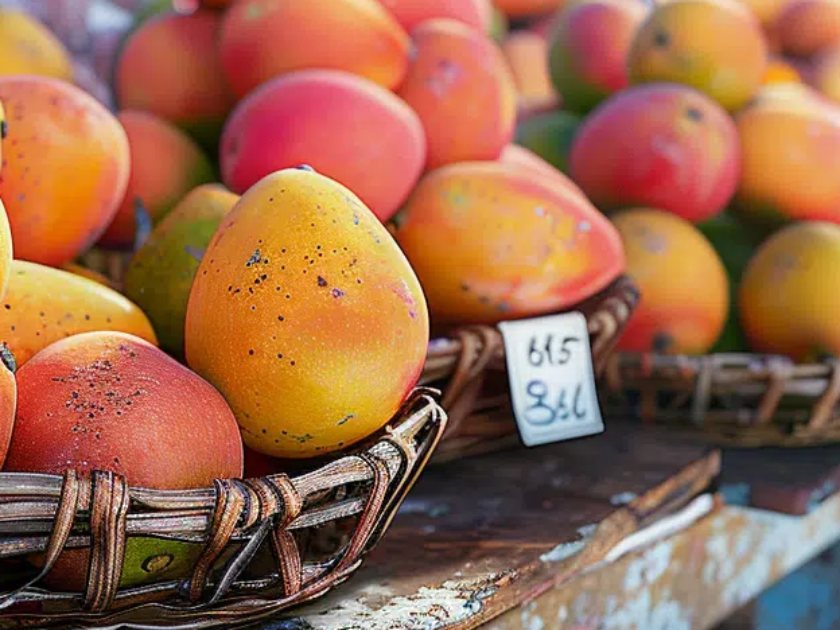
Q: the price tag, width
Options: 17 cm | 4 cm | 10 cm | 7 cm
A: 4 cm
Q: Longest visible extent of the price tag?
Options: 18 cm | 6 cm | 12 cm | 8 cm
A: 6 cm
